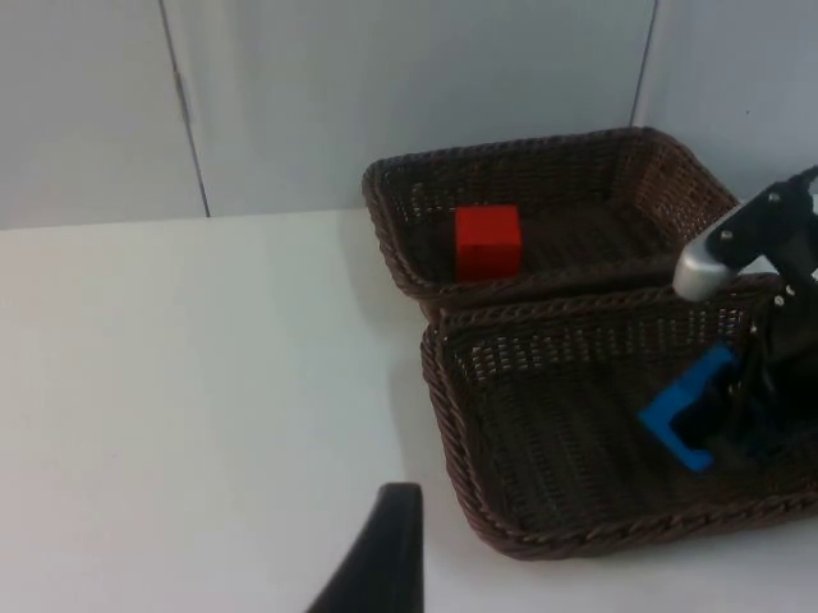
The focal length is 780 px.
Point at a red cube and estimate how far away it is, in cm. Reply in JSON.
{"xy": [487, 230], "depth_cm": 61.5}
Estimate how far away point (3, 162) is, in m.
0.678
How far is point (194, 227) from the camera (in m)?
0.731
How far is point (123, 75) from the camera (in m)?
0.639
